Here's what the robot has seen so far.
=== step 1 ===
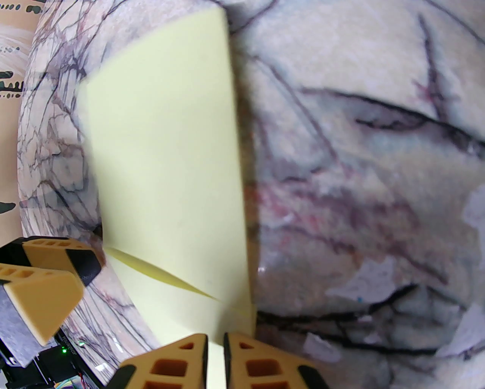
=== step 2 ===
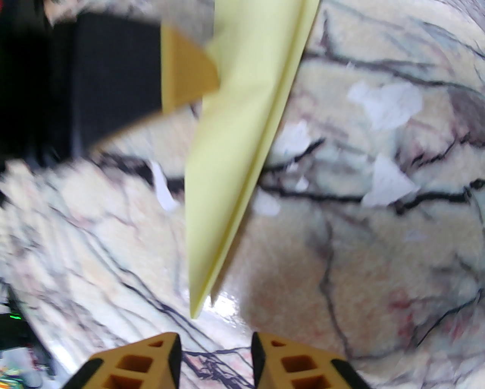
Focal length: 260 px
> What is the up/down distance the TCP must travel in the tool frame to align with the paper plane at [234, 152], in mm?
53 up
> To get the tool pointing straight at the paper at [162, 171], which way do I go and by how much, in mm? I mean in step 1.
25 left; 48 up
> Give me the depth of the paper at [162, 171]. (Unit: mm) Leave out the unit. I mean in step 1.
99
